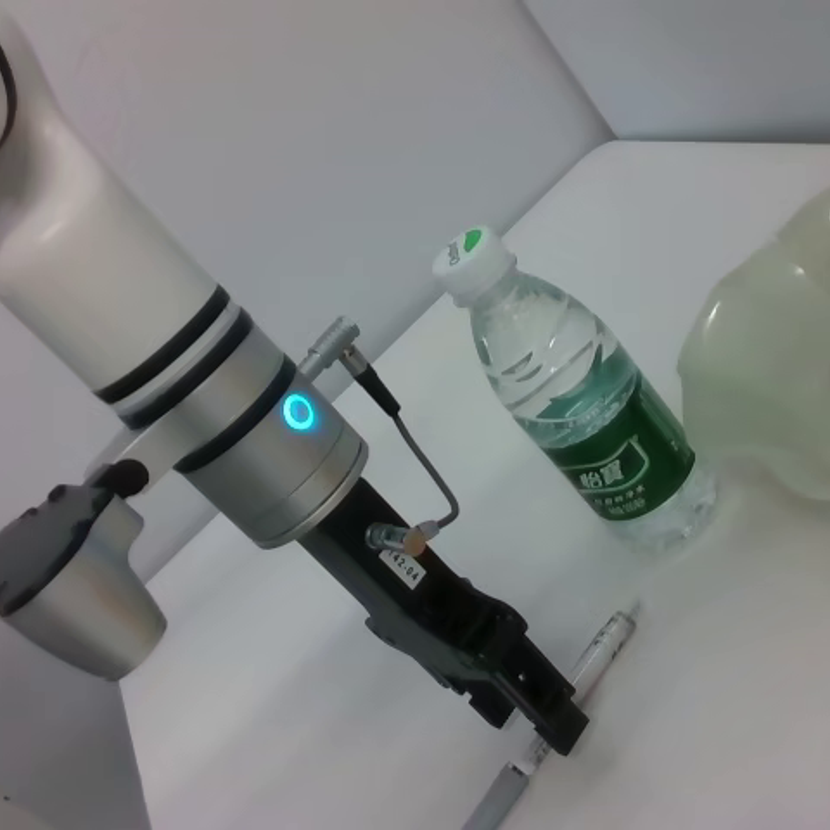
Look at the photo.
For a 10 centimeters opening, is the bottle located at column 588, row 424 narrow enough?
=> yep
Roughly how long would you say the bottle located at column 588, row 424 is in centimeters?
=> 18.0
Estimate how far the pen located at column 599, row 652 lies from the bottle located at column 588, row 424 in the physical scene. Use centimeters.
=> 10.3
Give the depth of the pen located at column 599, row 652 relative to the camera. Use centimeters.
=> 47.1
